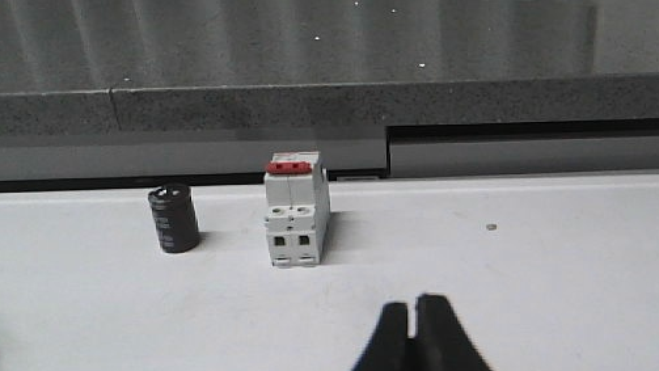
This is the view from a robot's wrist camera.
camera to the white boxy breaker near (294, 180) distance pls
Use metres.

0.458 metres from the camera.

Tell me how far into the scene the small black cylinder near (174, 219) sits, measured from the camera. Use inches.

19.0 inches, roughly.

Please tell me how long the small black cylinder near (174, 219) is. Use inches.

2.0 inches, roughly.

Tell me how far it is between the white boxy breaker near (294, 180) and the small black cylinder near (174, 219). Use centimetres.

Estimated: 10.1 centimetres.

